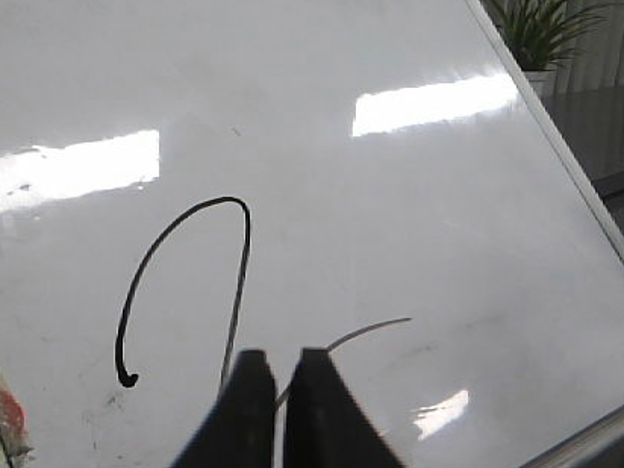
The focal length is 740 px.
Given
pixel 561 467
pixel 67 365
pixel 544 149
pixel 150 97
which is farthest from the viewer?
pixel 544 149

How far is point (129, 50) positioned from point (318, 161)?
144 mm

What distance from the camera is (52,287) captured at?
0.37 meters

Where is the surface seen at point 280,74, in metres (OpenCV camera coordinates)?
(-0.022, -0.113, 0.524)

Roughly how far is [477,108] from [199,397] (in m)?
0.37

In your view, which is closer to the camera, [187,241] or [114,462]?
[114,462]

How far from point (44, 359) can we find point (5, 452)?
0.05m

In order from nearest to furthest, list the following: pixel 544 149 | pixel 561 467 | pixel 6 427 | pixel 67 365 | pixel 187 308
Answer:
1. pixel 6 427
2. pixel 67 365
3. pixel 187 308
4. pixel 561 467
5. pixel 544 149

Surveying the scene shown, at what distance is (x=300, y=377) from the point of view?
10.3 cm

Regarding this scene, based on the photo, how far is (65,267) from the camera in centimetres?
37.9

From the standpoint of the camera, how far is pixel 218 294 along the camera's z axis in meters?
0.42

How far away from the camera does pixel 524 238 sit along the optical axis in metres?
0.59

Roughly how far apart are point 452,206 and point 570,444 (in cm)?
18.0

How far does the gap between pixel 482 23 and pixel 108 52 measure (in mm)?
396

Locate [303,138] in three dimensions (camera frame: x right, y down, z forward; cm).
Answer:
(-0.6, -6.5, 50.8)

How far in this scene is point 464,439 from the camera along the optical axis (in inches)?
18.39

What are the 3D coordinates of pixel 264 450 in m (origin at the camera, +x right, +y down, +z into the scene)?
(-0.005, 0.024, 0.086)

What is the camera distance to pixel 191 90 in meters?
0.47

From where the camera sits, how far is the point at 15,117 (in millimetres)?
399

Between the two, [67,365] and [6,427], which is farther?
[67,365]

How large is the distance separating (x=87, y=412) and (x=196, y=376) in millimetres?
60

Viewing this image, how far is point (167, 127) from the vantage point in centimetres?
44.9
